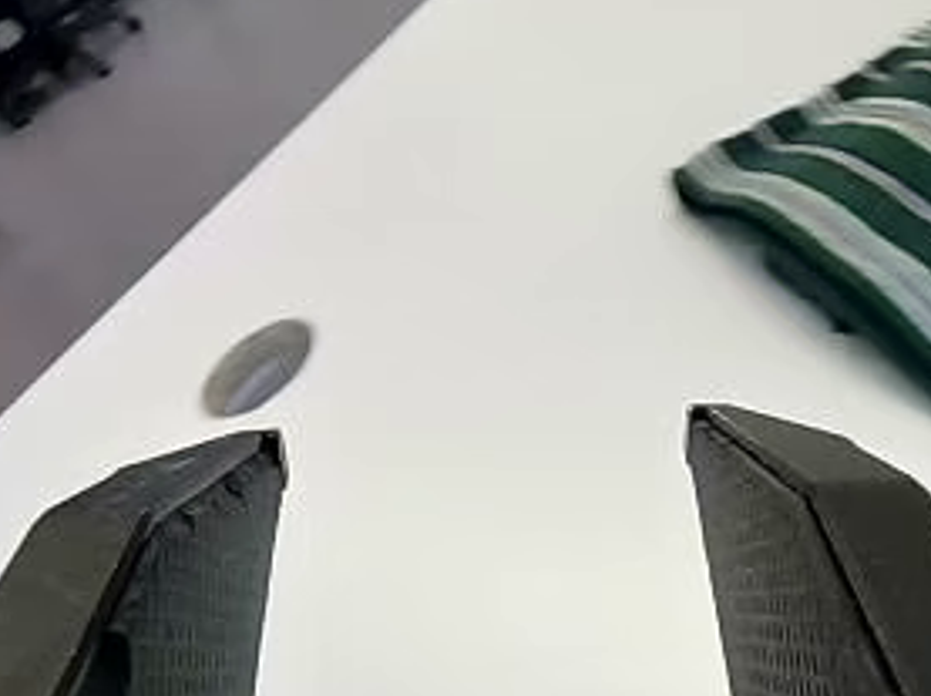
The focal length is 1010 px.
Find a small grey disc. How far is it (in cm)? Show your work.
Location: (260, 368)
Edge pixels: (210, 415), (305, 320)
Apparent size = sqrt((305 - 210)**2 + (415 - 320)**2) = 134 px
Real size ~ 5.9 cm
Distance = focal length * real size / apparent size = 1010 * 5.9 / 134 = 44.5 cm
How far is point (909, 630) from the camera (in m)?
0.06
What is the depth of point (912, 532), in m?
0.07
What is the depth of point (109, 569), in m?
0.07
